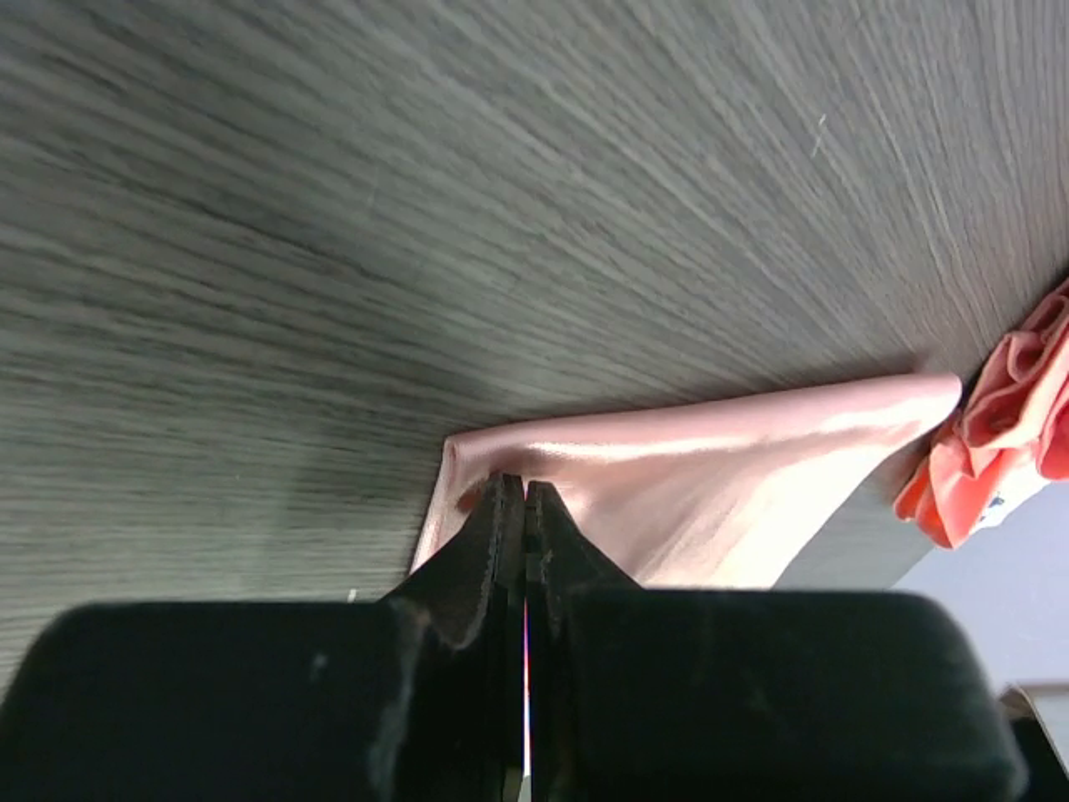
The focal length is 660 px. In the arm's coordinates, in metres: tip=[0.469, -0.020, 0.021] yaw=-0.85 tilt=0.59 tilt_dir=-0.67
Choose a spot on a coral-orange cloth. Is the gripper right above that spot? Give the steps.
Coral-orange cloth: at (1011, 426)
Where the gripper would land: (508, 469)
Gap right in the picture ≈ 0.284 m
Gap up in the picture ≈ -0.123 m (as if seen from straight overhead; perspective puts the point's pixel above the landing spot)
Picture right, in the arm's axes = (cos(yaw), sin(yaw)) = (cos(-0.85), sin(-0.85)) = (0.660, -0.751)
Picture up, in the arm's axes = (-sin(yaw), cos(yaw)) = (0.751, 0.660)
Move = gap right × picture right + gap up × picture up = 0.284 × (0.660, -0.751) + (-0.123) × (0.751, 0.660) = (0.095, -0.294) m
Target = tip + move = (0.469, -0.020) + (0.095, -0.294) = (0.564, -0.314) m
Distance to move = √(0.095² + (-0.294)²) = 0.309 m
Lined up (within 0.02 m)? 0.309 ≥ 0.02, so no
